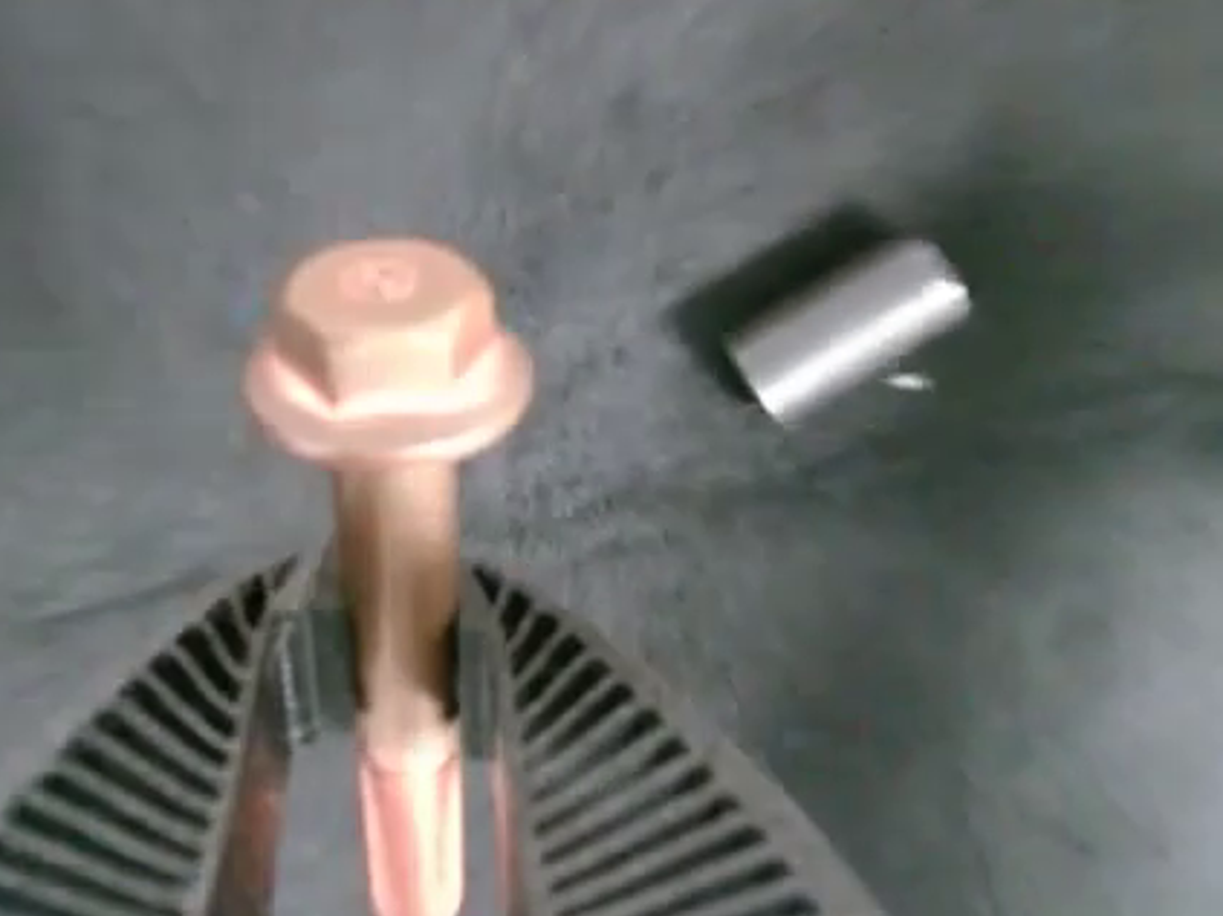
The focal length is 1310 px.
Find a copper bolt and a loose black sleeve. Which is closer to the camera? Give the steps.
Copper bolt: at (385, 377), depth ~ 10.4 cm
Loose black sleeve: at (839, 322), depth ~ 19.9 cm
Compare the depths: 10.4 < 19.9
Closer to the camera: copper bolt
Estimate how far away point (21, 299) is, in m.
0.206
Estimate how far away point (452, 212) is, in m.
0.202
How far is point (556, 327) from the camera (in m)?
0.208
